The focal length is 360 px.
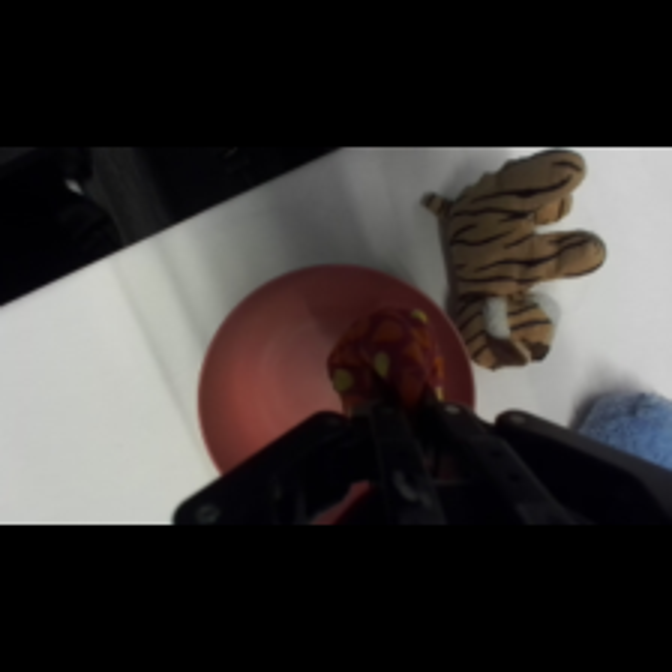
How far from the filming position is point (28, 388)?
28.9 cm

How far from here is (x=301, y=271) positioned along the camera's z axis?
0.230 meters

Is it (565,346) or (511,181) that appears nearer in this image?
(511,181)

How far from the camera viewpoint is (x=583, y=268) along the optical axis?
212 mm

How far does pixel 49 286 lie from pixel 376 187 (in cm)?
26.2

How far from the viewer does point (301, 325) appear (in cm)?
28.0

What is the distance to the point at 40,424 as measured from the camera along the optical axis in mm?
293

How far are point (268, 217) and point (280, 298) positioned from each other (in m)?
0.069

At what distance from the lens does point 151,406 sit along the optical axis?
292 millimetres

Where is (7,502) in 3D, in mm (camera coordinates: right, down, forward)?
(-274, 135, 302)

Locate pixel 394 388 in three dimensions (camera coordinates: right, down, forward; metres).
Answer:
(0.022, 0.019, 0.140)

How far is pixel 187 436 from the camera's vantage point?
0.296m

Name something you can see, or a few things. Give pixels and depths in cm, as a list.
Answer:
- tiger toy [517, 262]: 22.5 cm
- pink bowl [262, 382]: 28.5 cm
- red ball [388, 361]: 14.3 cm

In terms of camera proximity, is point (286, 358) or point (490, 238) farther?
point (286, 358)

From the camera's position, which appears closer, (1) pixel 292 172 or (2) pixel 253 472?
(2) pixel 253 472

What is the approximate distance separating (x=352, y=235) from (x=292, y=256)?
48 mm

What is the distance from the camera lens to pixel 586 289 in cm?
28.2

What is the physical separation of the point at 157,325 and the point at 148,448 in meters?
0.102
